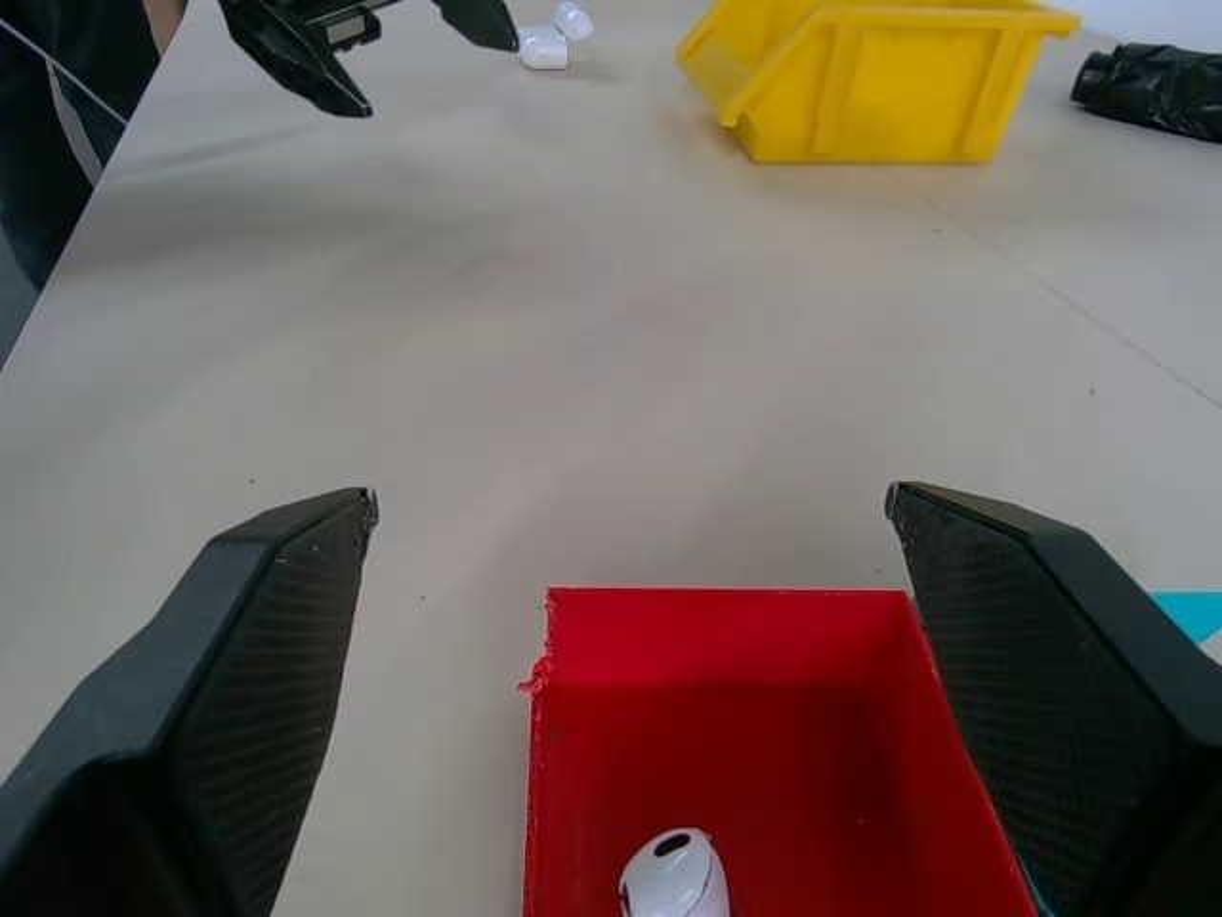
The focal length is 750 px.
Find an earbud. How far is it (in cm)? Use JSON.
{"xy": [667, 881], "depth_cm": 12.8}
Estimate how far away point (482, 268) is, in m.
0.310
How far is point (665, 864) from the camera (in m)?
0.130
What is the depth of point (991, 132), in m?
0.418
